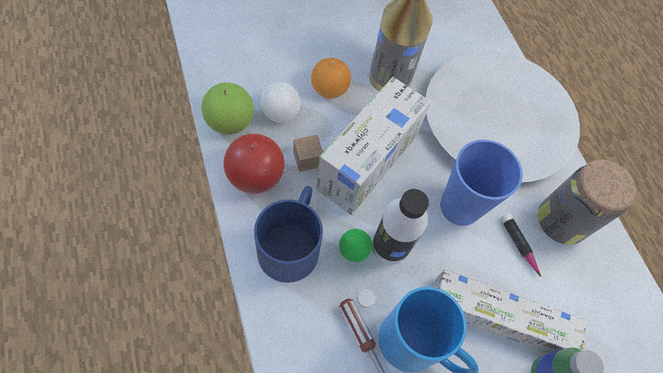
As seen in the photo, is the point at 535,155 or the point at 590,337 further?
the point at 535,155

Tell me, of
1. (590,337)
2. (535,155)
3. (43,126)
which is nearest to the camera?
(590,337)

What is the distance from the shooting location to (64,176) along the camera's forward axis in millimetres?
1470

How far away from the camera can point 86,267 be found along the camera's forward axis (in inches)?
53.59

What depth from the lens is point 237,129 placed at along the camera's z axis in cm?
70.9

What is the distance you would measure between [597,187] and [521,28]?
143.2cm

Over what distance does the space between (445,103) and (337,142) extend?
231 mm

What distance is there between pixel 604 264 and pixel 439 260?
228 mm

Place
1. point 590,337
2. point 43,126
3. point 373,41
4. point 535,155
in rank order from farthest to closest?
point 43,126, point 373,41, point 535,155, point 590,337

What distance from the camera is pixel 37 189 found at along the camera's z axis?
144.5 centimetres

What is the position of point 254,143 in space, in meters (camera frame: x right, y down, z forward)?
(-0.097, -0.055, 0.655)

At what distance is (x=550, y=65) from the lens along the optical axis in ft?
5.917

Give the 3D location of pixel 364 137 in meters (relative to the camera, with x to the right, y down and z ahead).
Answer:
(0.041, -0.062, 0.648)

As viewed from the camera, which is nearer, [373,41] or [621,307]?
[621,307]

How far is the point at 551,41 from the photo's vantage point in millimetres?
1855

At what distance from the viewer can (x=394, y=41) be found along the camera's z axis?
0.695 metres

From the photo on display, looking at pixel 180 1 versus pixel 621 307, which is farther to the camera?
pixel 180 1

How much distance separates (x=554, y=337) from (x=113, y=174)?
1268 millimetres

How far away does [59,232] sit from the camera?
139.7 cm

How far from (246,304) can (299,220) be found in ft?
0.407

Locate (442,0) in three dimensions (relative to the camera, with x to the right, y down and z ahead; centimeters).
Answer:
(19.2, -32.3, 89.5)

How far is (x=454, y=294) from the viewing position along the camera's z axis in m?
0.624

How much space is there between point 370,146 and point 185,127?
106.1 centimetres
